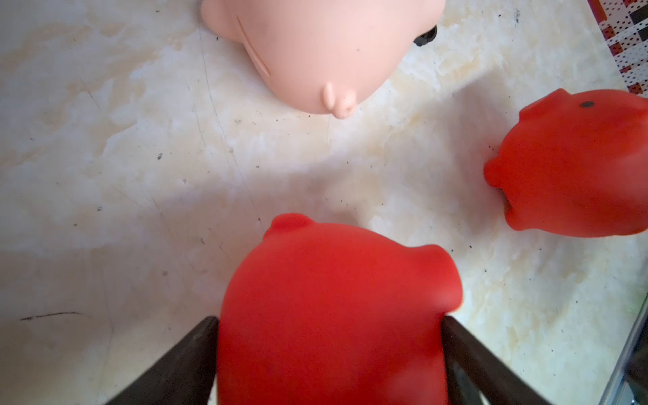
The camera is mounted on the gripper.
1. How far ahead of the fingertips, along the gripper's axis, is the pale pink piggy bank near x=327, y=49? Measure in millimeters.
roughly 60mm
2. Robot, is the red piggy bank near x=338, y=301 under 10mm from your finger tips? Yes or no?
no
3. How much should the claw move across and up or down to aim at the pale pink piggy bank near x=327, y=49? Measure in millimeters.
right 0mm; up 99mm
